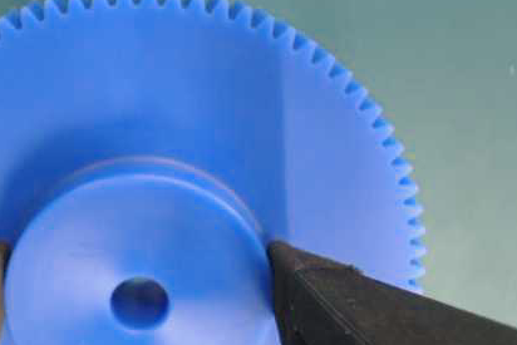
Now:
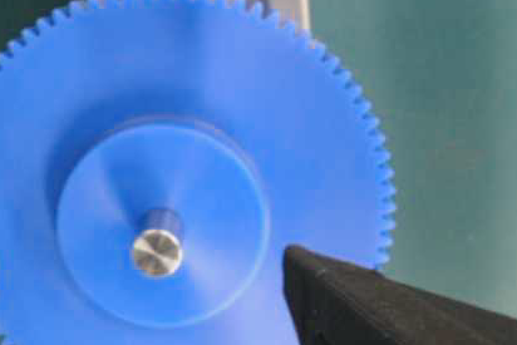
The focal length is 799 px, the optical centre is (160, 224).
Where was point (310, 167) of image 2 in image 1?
out of view
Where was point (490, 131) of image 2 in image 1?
out of view
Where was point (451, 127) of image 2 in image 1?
out of view
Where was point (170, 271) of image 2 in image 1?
moved
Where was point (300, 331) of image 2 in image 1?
on the gripper
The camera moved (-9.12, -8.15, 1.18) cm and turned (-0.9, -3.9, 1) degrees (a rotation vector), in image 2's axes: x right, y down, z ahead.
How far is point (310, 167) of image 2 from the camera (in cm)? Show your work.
In image 1: out of view, so can't triangulate
Depth ≈ 20.8 cm
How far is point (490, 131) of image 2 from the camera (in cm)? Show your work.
In image 1: out of view, so can't triangulate
Depth ≈ 25.6 cm
